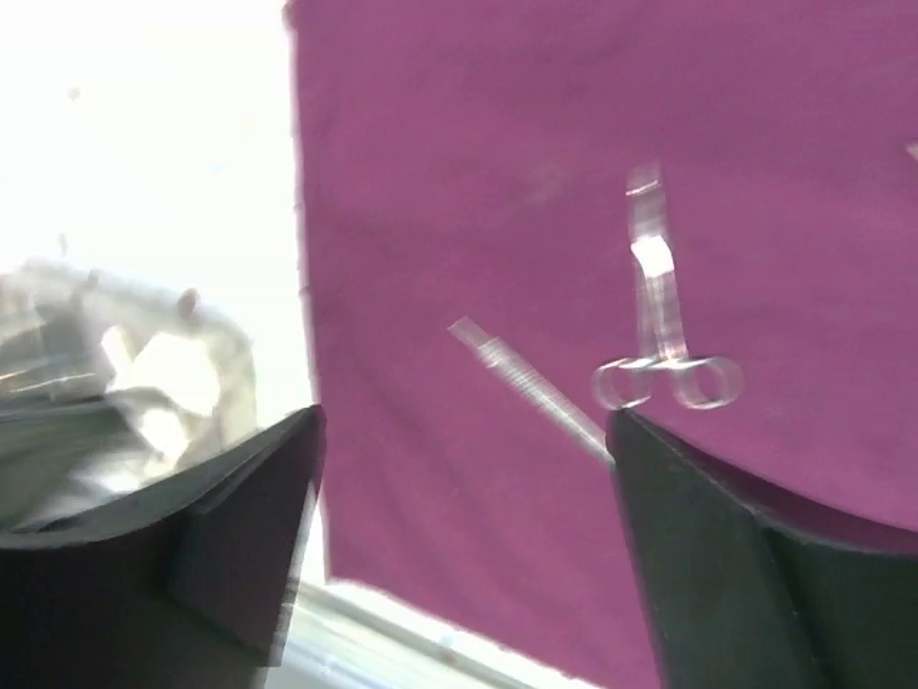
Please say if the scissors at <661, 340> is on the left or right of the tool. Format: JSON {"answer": "right"}
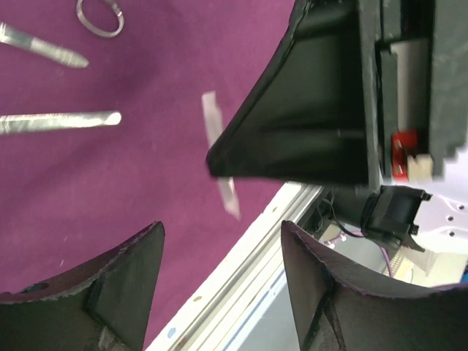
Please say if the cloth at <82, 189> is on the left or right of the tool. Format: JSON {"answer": "left"}
